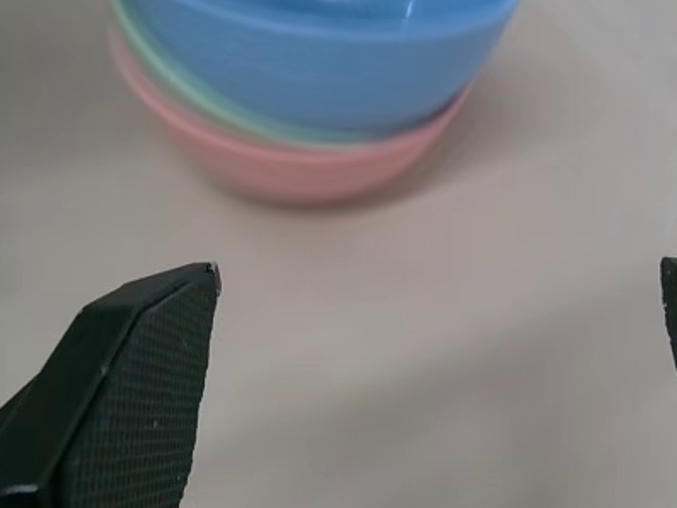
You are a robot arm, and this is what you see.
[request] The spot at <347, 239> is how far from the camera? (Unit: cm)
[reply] 25.3 cm
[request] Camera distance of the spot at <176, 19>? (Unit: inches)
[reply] 7.8 in
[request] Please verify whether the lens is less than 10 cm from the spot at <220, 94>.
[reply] No
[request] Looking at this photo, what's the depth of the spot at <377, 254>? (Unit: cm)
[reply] 25.1 cm
